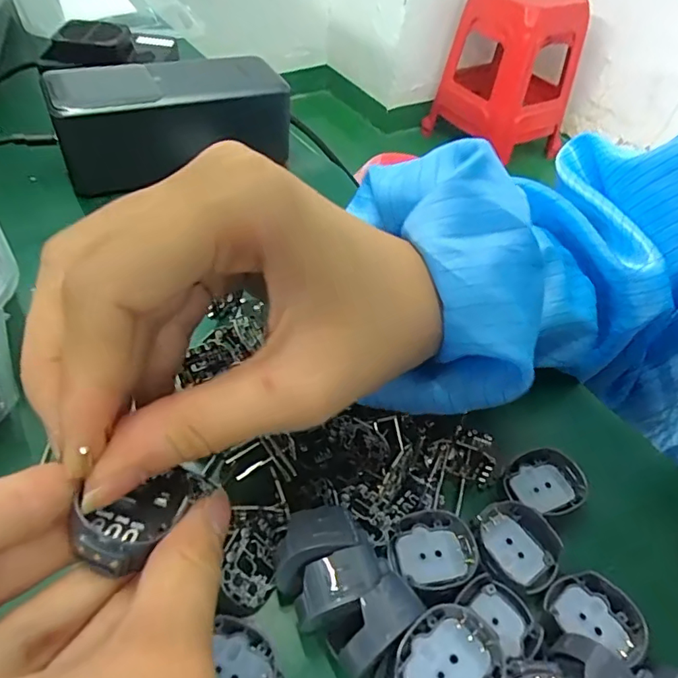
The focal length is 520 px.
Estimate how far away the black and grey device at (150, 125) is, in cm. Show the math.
Edge pixels: (55, 133), (289, 114)
Physical span ≈ 13.9 cm
Span in pixels = √((289 - 55)² + (133 - 114)²) = 235 px
Distance from the camera = focal length × physical span / span in pixels = 520 × 13.9 / 235 = 30.8 cm
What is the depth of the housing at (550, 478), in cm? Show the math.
Edge pixels: (502, 483), (587, 483)
Physical span ≈ 3.1 cm
Span in pixels = 587 - 502 = 85 px
Distance from the camera = focal length × physical span / span in pixels = 520 × 3.1 / 85 = 19.0 cm
